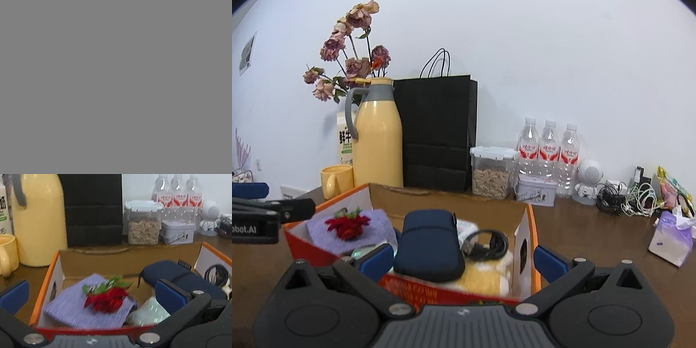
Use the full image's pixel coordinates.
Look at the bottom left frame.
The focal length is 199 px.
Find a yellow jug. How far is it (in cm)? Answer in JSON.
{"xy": [37, 211], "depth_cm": 45.1}
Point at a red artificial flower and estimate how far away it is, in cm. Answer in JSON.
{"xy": [107, 299], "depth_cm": 22.1}
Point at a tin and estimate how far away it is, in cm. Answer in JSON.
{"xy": [177, 230], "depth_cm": 59.3}
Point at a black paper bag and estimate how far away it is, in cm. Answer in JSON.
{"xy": [91, 190], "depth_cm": 58.2}
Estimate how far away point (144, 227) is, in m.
0.589
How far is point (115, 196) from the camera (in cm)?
58.1
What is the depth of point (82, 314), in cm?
23.0
